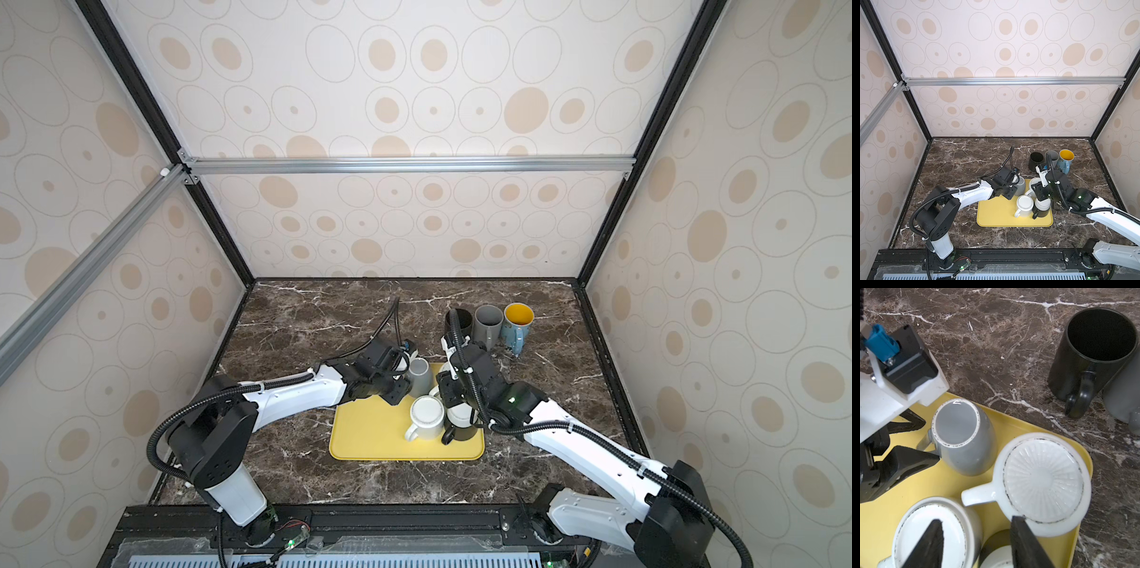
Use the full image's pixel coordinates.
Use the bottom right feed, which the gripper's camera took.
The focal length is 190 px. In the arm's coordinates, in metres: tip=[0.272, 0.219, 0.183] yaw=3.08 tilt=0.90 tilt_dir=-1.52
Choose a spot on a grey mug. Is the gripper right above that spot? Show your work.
Grey mug: at (961, 435)
Spot straight below the gripper: (993, 517)
Gap right in the picture ≈ -0.024 m
Gap up in the picture ≈ 0.073 m
Picture right, in the arm's axes = (cos(yaw), sin(yaw)) = (cos(3.08), sin(3.08)) = (-0.998, 0.062)
Picture up, in the arm's axes = (-sin(yaw), cos(yaw)) = (-0.062, -0.998)
Move = gap right * picture right + gap up * picture up = -0.024 * (-0.998, 0.062) + 0.073 * (-0.062, -0.998) = (0.019, -0.074) m
Goal = tip + move = (0.272, 0.219) + (0.019, -0.074) = (0.291, 0.145) m
Length of the move = sqrt(0.019^2 + (-0.074)^2) = 0.076 m
Lined up (within 0.02 m)? 0.076 >= 0.02, so no
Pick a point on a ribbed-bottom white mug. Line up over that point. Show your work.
Ribbed-bottom white mug: at (1042, 478)
Spot straight below the gripper: (993, 517)
Gap right in the picture ≈ 0.053 m
Gap up in the picture ≈ 0.032 m
Picture right, in the arm's axes = (cos(yaw), sin(yaw)) = (cos(3.08), sin(3.08)) = (-0.998, 0.062)
Picture up, in the arm's axes = (-sin(yaw), cos(yaw)) = (-0.062, -0.998)
Move = gap right * picture right + gap up * picture up = 0.053 * (-0.998, 0.062) + 0.032 * (-0.062, -0.998) = (-0.055, -0.029) m
Goal = tip + move = (0.272, 0.219) + (-0.055, -0.029) = (0.217, 0.190) m
Length of the move = sqrt((-0.055)^2 + (-0.029)^2) = 0.062 m
Already lined up (within 0.02 m)? 0.062 >= 0.02, so no
